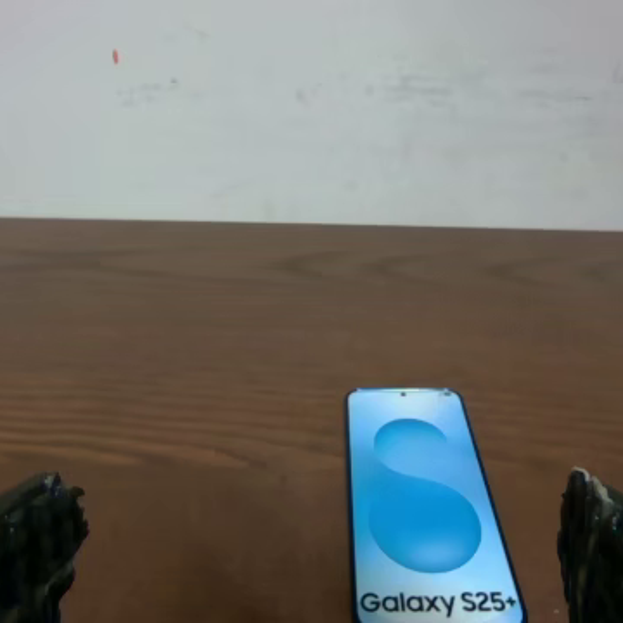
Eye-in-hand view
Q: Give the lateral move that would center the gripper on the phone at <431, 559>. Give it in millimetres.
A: Right: 50 mm
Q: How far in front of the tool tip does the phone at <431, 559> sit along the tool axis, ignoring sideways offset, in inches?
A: 4.5 in
